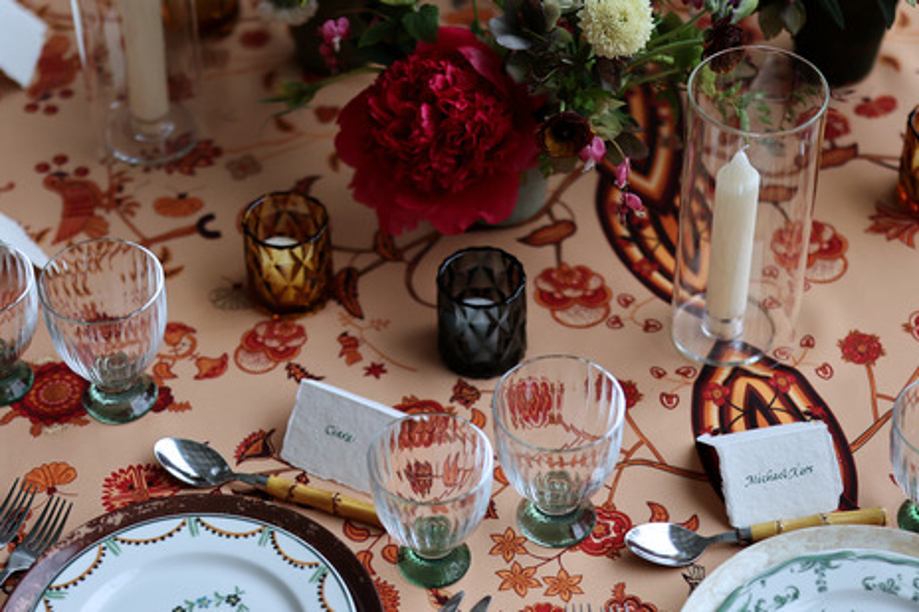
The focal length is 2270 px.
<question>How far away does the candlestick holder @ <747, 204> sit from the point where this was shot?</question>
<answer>approximately 183.3 cm</answer>
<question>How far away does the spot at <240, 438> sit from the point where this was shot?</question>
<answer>approximately 186.3 cm</answer>
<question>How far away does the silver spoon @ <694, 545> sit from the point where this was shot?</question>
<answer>approximately 175.8 cm</answer>
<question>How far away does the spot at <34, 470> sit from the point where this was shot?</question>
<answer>approximately 184.3 cm</answer>
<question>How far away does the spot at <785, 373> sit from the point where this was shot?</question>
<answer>approximately 190.7 cm</answer>
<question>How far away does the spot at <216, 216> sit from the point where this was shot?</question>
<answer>approximately 208.4 cm</answer>
